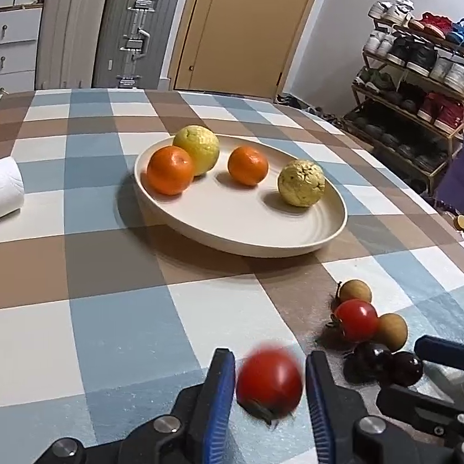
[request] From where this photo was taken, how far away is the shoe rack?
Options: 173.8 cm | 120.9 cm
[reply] 173.8 cm
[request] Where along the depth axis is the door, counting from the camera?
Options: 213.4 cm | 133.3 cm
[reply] 213.4 cm
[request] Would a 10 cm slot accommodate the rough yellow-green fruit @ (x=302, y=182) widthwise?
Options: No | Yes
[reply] Yes
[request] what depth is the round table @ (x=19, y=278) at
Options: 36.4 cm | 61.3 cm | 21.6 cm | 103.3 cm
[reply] 21.6 cm
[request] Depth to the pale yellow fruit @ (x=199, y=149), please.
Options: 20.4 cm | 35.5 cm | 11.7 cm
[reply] 35.5 cm
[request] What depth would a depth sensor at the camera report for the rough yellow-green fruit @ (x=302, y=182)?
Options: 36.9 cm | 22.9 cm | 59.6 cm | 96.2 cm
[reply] 36.9 cm
